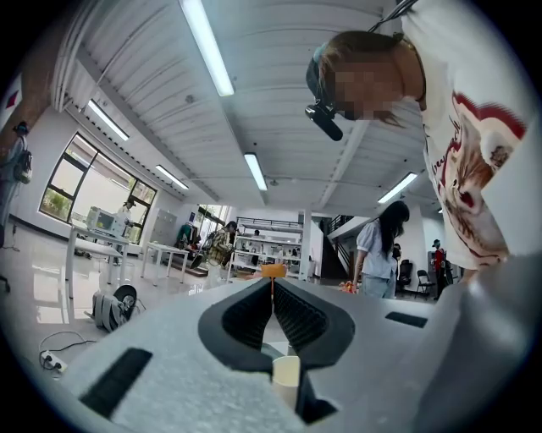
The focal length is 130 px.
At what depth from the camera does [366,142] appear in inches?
67.65

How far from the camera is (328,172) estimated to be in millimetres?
2703

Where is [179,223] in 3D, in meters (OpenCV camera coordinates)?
(-3.902, 0.341, 4.745)

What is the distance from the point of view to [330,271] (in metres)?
5.567

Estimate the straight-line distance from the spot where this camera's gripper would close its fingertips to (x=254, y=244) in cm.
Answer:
394.0

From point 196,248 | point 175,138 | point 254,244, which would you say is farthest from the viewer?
point 196,248

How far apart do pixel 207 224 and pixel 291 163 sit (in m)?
4.692

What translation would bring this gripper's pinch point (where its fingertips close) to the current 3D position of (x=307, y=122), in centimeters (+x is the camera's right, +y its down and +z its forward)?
(55.2, -148.7, 155.0)

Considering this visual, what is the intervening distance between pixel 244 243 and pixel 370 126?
13.479 feet

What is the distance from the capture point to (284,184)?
3.434 meters

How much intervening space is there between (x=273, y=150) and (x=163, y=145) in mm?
2550

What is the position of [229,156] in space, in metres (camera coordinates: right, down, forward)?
(-0.933, -1.310, 2.618)

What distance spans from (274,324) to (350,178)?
330.3 centimetres

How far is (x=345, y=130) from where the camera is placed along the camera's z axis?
1637mm

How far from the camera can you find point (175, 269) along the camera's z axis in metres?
3.431

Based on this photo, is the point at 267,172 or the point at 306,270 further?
the point at 306,270

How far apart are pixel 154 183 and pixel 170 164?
1999 mm

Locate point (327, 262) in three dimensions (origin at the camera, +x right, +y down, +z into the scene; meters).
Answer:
(2.744, 2.302, 5.757)

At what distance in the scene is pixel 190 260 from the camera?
463.4 cm

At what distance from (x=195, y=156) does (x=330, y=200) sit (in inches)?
158.20

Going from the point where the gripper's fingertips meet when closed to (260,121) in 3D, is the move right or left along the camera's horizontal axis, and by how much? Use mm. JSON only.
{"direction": "left", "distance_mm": 178}

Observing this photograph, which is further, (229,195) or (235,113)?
(229,195)

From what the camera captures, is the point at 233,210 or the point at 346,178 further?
the point at 233,210

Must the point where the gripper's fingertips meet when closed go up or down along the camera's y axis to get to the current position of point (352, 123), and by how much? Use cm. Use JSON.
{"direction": "up", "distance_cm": 144.9}

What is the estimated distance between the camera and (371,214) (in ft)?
12.667

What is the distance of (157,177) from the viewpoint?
3.552 m

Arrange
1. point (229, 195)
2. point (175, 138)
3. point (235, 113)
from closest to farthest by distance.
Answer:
1. point (235, 113)
2. point (175, 138)
3. point (229, 195)
